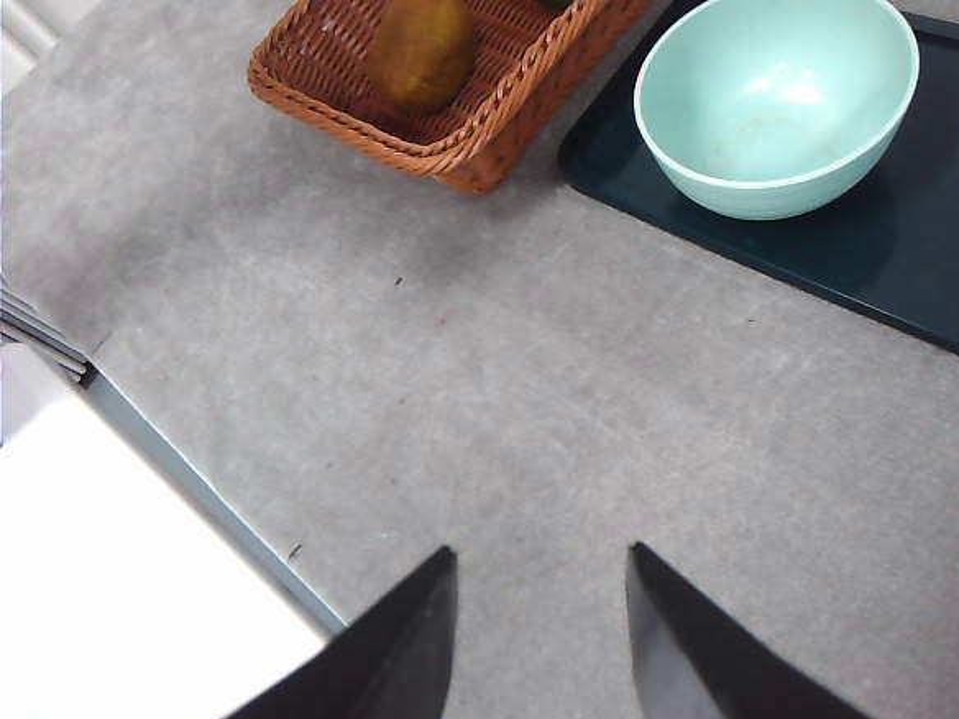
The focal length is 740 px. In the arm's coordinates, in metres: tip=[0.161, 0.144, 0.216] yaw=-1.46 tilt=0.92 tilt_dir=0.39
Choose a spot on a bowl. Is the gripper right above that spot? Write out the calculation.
Bowl: at (775, 97)
Going straight down, the gripper lands at: (715, 702)
Gap right in the image ≈ 0.065 m
Gap up in the image ≈ 0.290 m
Image right, in the arm's axes = (cos(yaw), sin(yaw)) = (cos(-1.46), sin(-1.46)) = (0.111, -0.994)
Image up, in the arm's axes = (-sin(yaw), cos(yaw)) = (0.994, 0.111)
Move = gap right × image right + gap up × image up = 0.065 × (0.111, -0.994) + 0.290 × (0.994, 0.111) = (0.295, -0.032) m
New position = tip + move = (0.161, 0.144) + (0.295, -0.032) = (0.456, 0.112) m
Length of the move = √(0.295² + (-0.032)²) = 0.297 m
Lined up (within 0.02 m)? 0.297 ≥ 0.02, so no
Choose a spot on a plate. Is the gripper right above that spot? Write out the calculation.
Plate: at (953, 247)
Going straight down, the gripper lands at: (715, 702)
Gap right in the image ≈ 0.125 m
Gap up in the image ≈ 0.182 m
Image right, in the arm's axes = (cos(yaw), sin(yaw)) = (cos(-1.46), sin(-1.46)) = (0.111, -0.994)
Image up, in the arm's axes = (-sin(yaw), cos(yaw)) = (0.994, 0.111)
Move = gap right × image right + gap up × image up = 0.125 × (0.111, -0.994) + 0.182 × (0.994, 0.111) = (0.195, -0.104) m
New position = tip + move = (0.161, 0.144) + (0.195, -0.104) = (0.356, 0.040) m
Length of the move = √(0.195² + (-0.104)²) = 0.221 m
Lined up (within 0.02 m)? 0.221 ≥ 0.02, so no
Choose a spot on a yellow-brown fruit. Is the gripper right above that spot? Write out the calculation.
Yellow-brown fruit: at (424, 51)
Going straight down, the gripper lands at: (715, 702)
Gap right in the image ≈ -0.121 m
Gap up in the image ≈ 0.350 m
Image right, in the arm's axes = (cos(yaw), sin(yaw)) = (cos(-1.46), sin(-1.46)) = (0.111, -0.994)
Image up, in the arm's axes = (-sin(yaw), cos(yaw)) = (0.994, 0.111)
Move = gap right × image right + gap up × image up = -0.121 × (0.111, -0.994) + 0.350 × (0.994, 0.111) = (0.334, 0.159) m
New position = tip + move = (0.161, 0.144) + (0.334, 0.159) = (0.495, 0.303) m
Length of the move = √(0.334² + 0.159²) = 0.370 m
Lined up (within 0.02 m)? 0.370 ≥ 0.02, so no
